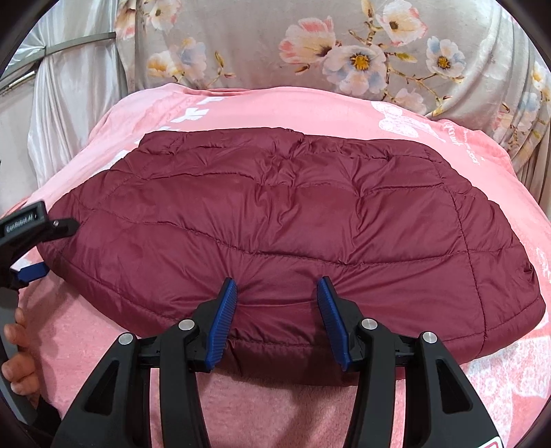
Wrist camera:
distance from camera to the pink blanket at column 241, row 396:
93 mm
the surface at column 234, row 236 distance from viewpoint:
134 mm
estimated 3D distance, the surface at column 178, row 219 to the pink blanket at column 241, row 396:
125 mm
